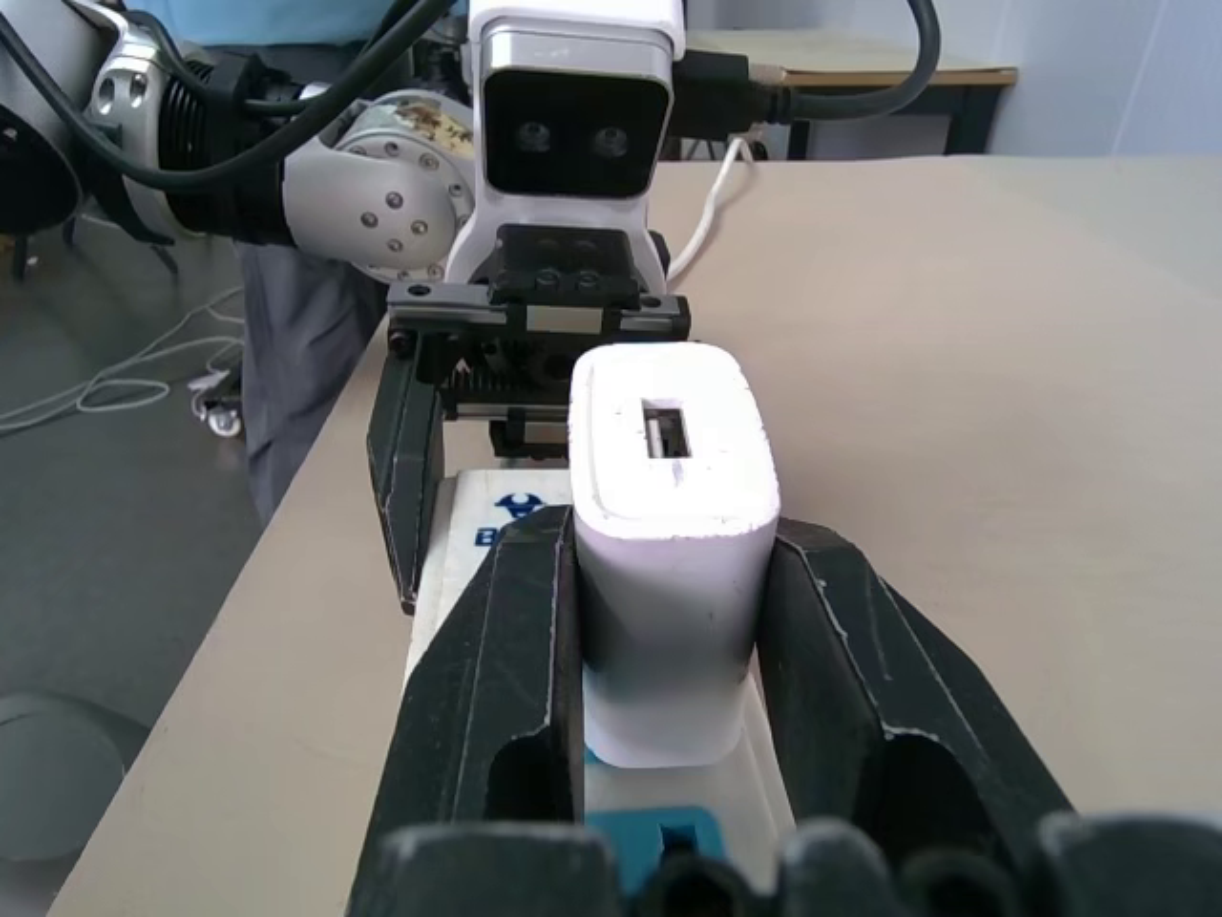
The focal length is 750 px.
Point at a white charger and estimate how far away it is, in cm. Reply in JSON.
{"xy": [676, 495], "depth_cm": 8.2}
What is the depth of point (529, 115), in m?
0.16
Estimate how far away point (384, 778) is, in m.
0.06
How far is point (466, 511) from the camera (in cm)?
15.7
